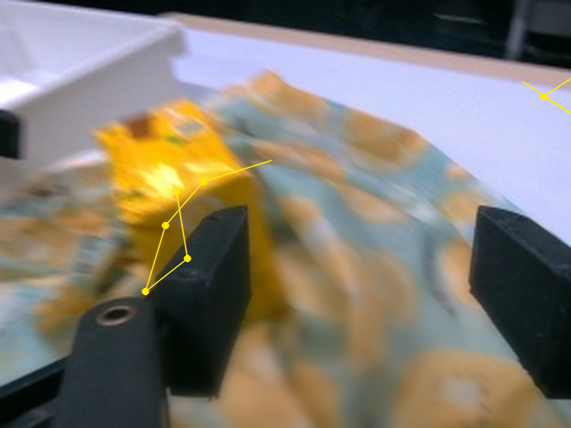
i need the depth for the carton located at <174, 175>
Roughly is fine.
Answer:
The depth is 14 cm.
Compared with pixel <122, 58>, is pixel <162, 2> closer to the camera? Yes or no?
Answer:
No.
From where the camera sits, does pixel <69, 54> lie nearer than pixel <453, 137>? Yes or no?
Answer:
No.
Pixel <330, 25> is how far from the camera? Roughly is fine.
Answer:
Approximately 172 cm.
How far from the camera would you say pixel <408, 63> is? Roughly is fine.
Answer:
The camera is 42 cm from pixel <408, 63>.
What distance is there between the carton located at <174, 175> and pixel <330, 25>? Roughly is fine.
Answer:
~178 cm
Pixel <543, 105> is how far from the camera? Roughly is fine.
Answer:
That's 33 cm.
